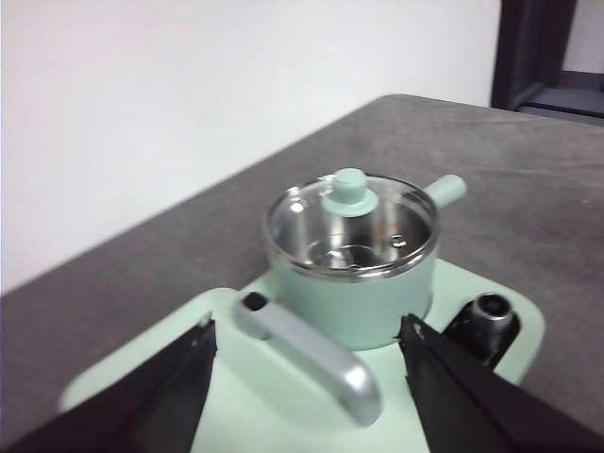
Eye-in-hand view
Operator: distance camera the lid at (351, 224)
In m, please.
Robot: about 0.377 m
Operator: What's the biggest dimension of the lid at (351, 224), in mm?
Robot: about 152 mm
